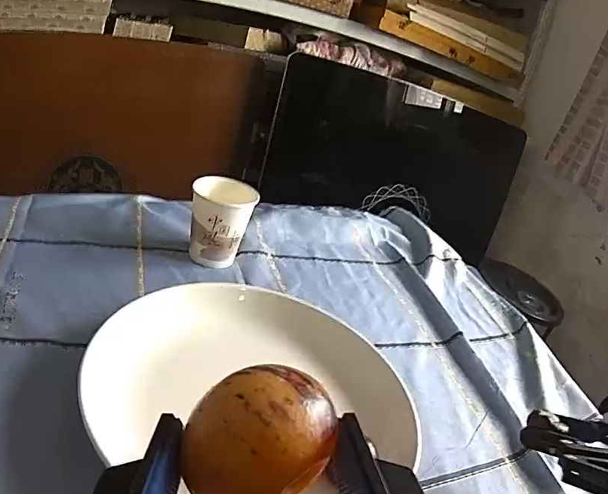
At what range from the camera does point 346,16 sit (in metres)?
1.274

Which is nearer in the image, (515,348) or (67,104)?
(515,348)

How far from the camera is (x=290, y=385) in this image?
110 millimetres

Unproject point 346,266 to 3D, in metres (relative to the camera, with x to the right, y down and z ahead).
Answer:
(0.056, 0.025, 0.608)

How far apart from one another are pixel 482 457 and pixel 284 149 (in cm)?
105.6

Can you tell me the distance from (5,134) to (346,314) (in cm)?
105.1

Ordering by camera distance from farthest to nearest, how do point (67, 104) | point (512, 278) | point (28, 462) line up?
1. point (512, 278)
2. point (67, 104)
3. point (28, 462)

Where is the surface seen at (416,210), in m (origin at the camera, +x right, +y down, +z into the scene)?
(0.380, -0.131, 1.544)

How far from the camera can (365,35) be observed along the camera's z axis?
134.1 cm

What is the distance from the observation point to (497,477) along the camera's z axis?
1.163ft

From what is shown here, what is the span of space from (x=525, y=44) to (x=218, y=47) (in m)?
1.160

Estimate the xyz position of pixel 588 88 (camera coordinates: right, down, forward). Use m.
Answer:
(1.024, -0.601, 1.379)

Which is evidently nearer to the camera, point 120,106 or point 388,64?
point 120,106

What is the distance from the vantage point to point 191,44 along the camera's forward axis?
45.18 inches

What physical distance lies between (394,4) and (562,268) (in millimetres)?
1080

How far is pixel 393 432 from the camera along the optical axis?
1.115 ft

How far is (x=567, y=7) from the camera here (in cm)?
144.9

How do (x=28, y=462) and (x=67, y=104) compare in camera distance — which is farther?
(x=67, y=104)

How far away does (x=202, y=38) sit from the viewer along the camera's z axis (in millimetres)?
1243

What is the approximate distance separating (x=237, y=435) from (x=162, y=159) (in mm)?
1244

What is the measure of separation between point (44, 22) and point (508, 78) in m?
1.533

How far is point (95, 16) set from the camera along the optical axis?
105.5 centimetres

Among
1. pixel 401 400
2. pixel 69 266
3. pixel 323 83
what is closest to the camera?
pixel 401 400
